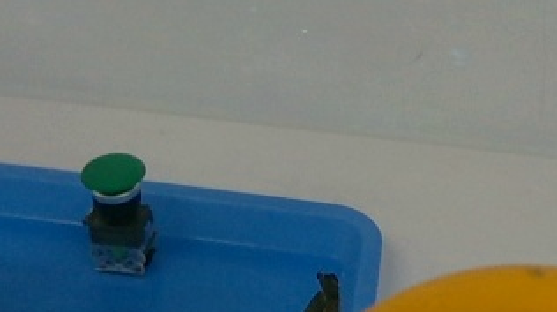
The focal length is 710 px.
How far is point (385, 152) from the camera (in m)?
0.623
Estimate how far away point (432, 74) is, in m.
0.645
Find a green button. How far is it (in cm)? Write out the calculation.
Location: (113, 173)
Edges: (81, 174), (143, 174)
Apparent span = 143 - 81 = 62 px
Real span ≈ 3.7 cm
Depth = focal length · real span / apparent span = 710 · 3.7 / 62 = 42.4 cm
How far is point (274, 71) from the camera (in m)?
0.652
